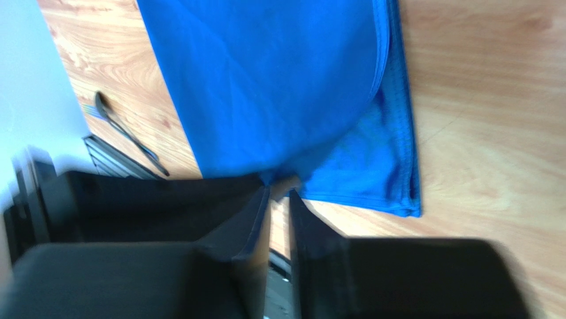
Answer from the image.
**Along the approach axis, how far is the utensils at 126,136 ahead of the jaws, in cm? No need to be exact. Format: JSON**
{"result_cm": 26}

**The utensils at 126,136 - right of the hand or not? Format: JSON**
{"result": false}

